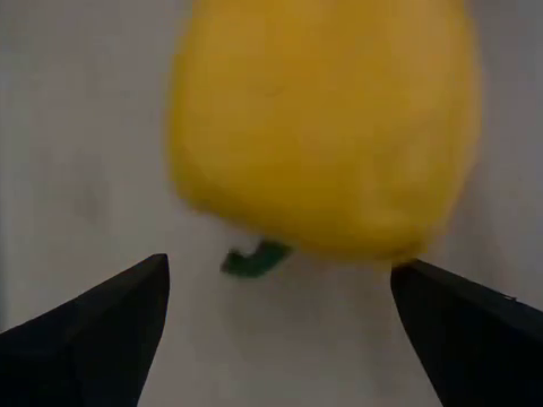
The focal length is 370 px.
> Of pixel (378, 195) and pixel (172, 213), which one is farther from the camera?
pixel (172, 213)
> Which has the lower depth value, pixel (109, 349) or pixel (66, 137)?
pixel (109, 349)
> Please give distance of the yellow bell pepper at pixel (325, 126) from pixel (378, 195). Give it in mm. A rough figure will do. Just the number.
19
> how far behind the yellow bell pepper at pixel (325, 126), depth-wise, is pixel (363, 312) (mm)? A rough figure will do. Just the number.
52
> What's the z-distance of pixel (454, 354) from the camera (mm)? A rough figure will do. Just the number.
81
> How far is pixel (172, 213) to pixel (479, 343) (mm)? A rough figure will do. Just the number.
112
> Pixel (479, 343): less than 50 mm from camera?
No
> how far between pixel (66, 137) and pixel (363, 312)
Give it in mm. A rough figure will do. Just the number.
146
